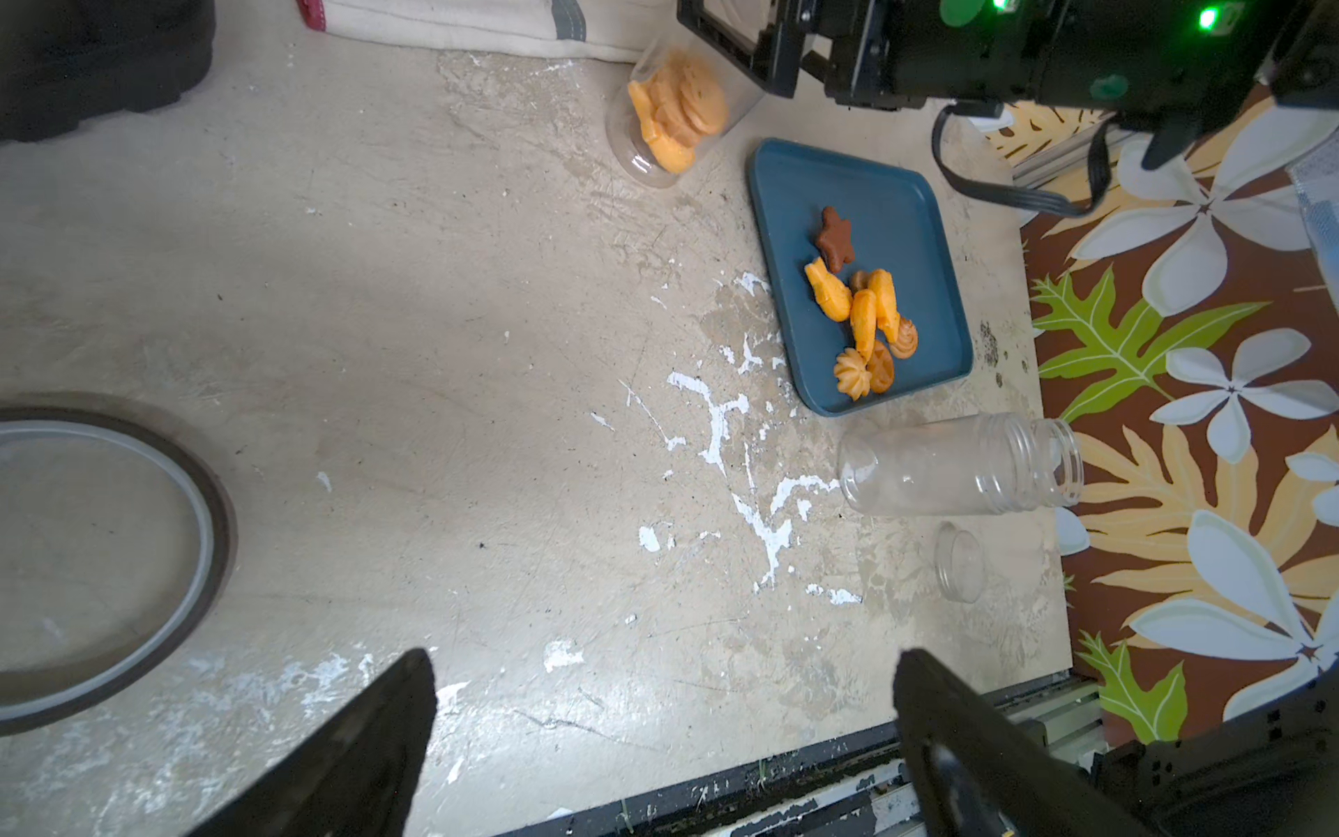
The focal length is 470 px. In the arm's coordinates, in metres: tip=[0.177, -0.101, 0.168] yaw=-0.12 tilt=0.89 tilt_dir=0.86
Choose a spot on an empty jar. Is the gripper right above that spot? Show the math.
Empty jar: pixel (957, 465)
Spot straight below the gripper: (475, 593)
Error right in the image ≈ 0.277 m
Error up in the image ≈ 0.067 m
Image right, in the arm's axes = (cos(yaw), sin(yaw)) = (cos(-0.12), sin(-0.12)) = (0.993, -0.120)
Image up, in the arm's axes = (-sin(yaw), cos(yaw)) = (0.120, 0.993)
Move = error right × image right + error up × image up = 0.277 × (0.993, -0.120) + 0.067 × (0.120, 0.993) = (0.283, 0.033) m
Goal = tip + move = (0.177, -0.101) + (0.283, 0.033) = (0.460, -0.068) m
Length of the move = √(0.283² + 0.033²) = 0.285 m
Lined up (within 0.02 m)? 0.285 ≥ 0.02, so no
